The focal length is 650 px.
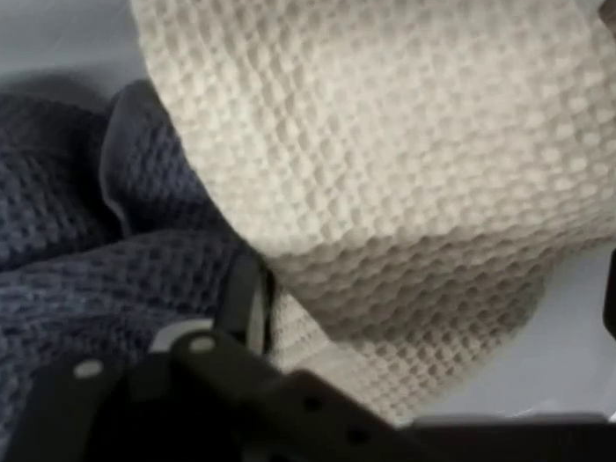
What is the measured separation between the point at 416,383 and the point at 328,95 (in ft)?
0.252

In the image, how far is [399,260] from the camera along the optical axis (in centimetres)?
14.1

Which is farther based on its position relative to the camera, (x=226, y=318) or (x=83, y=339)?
(x=83, y=339)

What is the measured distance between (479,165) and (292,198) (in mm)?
39

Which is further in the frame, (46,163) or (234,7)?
(46,163)

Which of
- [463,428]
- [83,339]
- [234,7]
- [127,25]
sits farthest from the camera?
[127,25]

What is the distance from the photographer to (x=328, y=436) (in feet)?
0.284

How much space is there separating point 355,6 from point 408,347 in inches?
3.12

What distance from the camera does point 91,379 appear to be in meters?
0.105

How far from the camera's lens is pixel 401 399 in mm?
165

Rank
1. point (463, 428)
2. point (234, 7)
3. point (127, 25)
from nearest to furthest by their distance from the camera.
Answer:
point (463, 428) < point (234, 7) < point (127, 25)

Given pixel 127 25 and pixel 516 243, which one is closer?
pixel 516 243

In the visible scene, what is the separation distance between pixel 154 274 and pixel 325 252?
4.8 centimetres

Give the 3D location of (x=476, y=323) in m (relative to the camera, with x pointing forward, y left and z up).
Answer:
(0.154, -0.040, -0.022)

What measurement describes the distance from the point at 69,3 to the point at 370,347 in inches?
4.87

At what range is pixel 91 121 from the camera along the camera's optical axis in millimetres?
183

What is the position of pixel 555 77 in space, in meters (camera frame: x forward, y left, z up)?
(0.124, -0.048, 0.030)

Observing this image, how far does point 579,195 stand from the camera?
0.134 m

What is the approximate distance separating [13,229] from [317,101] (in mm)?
83

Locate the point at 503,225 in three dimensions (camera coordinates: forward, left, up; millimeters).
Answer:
(137, -42, 1)

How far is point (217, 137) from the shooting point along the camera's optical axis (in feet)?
0.428

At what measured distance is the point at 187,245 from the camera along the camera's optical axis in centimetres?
16.8

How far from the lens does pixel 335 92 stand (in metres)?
0.128
